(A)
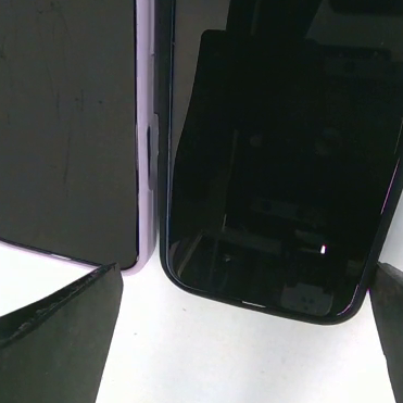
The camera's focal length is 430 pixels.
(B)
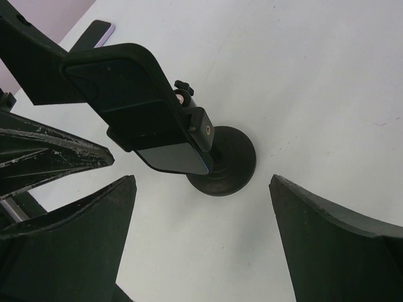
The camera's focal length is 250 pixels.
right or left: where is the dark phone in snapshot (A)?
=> right
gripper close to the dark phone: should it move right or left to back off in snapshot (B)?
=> right
